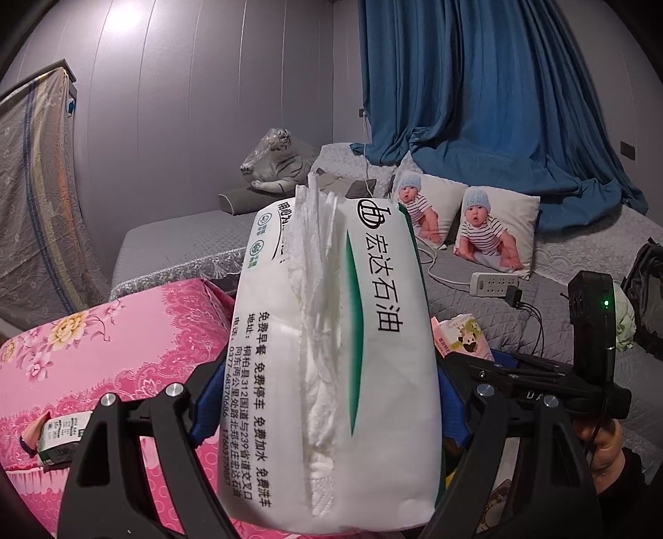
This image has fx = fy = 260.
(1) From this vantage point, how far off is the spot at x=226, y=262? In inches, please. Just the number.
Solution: 39.9
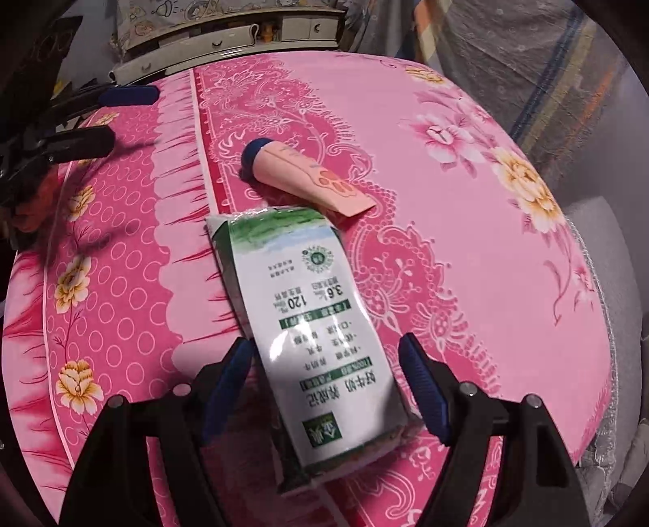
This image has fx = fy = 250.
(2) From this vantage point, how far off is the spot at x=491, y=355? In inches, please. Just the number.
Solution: 5.1
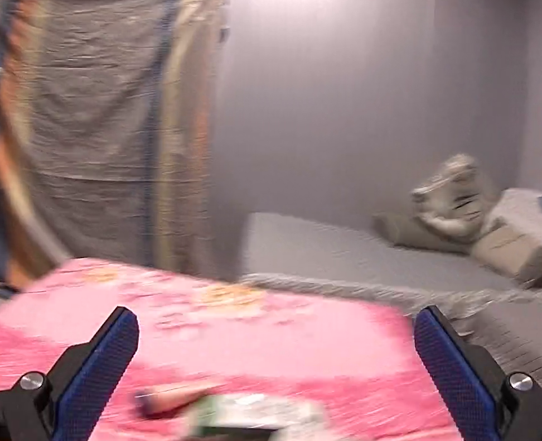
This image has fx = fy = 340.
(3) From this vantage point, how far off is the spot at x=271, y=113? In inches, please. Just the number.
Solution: 76.5
